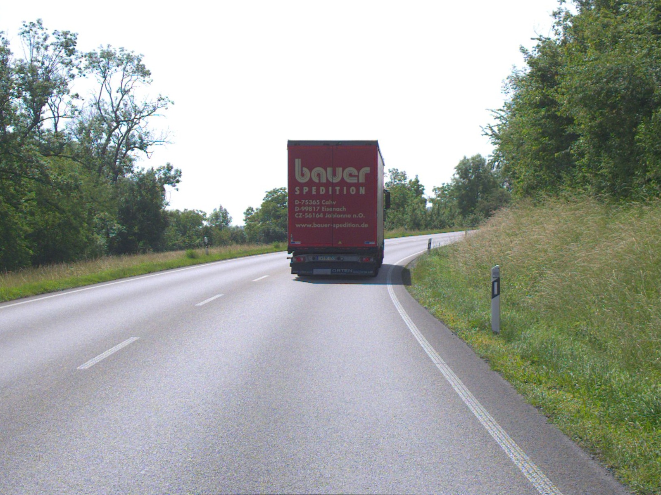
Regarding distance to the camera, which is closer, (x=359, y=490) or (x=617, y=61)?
(x=359, y=490)

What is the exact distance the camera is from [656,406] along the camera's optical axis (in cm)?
1091

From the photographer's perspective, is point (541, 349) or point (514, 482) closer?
point (514, 482)

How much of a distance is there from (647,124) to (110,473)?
24200 mm

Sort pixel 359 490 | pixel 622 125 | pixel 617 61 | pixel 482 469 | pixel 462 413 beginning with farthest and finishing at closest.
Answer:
pixel 622 125 > pixel 617 61 > pixel 462 413 > pixel 482 469 > pixel 359 490

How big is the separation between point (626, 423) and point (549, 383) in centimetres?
261

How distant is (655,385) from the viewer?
12775 millimetres

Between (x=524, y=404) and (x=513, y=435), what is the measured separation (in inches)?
76.0

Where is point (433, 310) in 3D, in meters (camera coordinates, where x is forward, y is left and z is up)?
(25.81, -1.89, -1.14)

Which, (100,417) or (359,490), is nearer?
(359,490)

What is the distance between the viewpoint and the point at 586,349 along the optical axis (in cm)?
1734

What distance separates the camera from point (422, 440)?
33.4 feet

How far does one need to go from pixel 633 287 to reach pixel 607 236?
5864 millimetres

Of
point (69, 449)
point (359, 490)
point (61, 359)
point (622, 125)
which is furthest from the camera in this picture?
point (622, 125)

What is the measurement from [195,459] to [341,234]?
97.9ft

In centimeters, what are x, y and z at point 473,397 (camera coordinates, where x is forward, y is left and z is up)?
(1276, -129, -135)

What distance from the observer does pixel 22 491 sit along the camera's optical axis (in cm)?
796

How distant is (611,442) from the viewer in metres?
9.98

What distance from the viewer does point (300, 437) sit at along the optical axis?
10371 millimetres

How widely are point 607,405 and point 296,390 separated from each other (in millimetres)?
2887

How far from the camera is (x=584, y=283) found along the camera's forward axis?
2310cm

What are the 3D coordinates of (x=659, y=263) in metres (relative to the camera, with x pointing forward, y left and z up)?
(20.02, -4.64, -0.22)

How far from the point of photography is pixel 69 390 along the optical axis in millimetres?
13052
